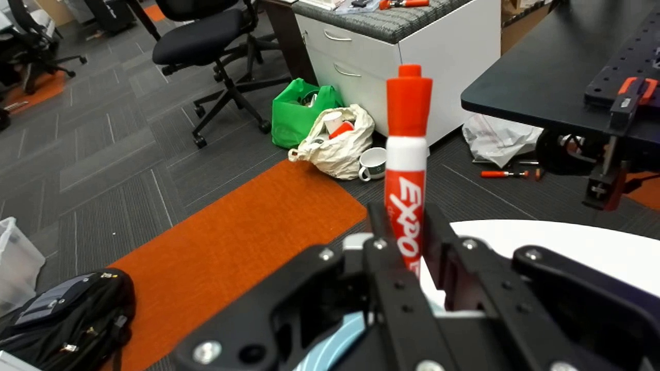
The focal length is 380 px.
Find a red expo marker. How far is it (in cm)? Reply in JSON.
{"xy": [407, 170], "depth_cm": 14.9}
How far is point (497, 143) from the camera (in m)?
1.326
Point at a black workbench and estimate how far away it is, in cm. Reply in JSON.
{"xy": [520, 93], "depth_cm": 48.3}
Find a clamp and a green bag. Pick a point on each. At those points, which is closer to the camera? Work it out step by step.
Clamp: pixel (621, 111), depth ≈ 34.9 cm
Green bag: pixel (288, 121), depth ≈ 165.0 cm
Comparison: 34.9 < 165.0
Answer: clamp
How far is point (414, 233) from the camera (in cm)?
15.5
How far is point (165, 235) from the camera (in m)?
1.540
